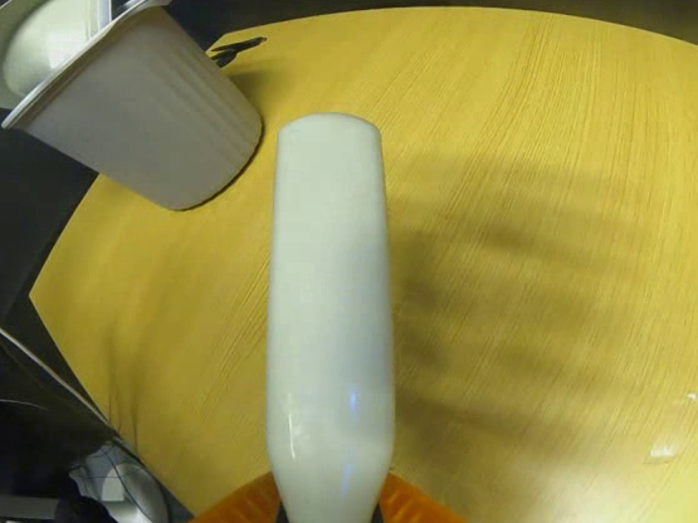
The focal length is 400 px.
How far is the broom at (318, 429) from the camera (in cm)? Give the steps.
Real span ≈ 3.1 cm
Edge pixels: (265, 429), (392, 429)
Span in pixels = 392 − 265 = 127 px
Distance from the camera = focal length × real span / span in pixels = 400 × 3.1 / 127 = 9.8 cm
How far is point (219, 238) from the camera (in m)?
0.392
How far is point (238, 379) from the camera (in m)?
0.321
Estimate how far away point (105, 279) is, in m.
0.492
